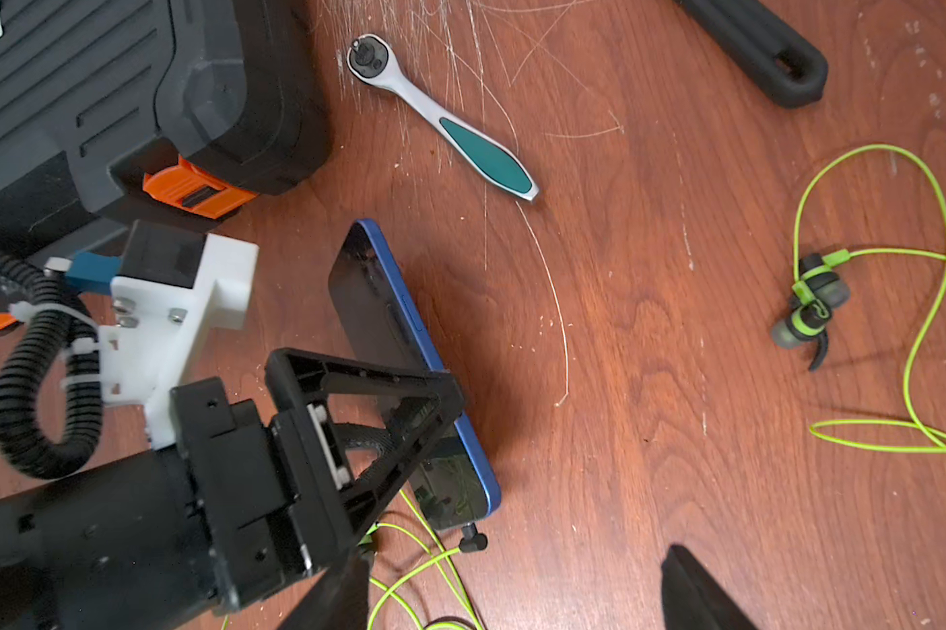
Question: How far into the scene is the phone at (455, 485), counting from the camera? Tell me briefly.
Answer: Its depth is about 217 mm.

Question: Which side of the fingers is the phone at (455, 485) on, and how far over? Tell me briefly.
Answer: 31 mm left, more or less.

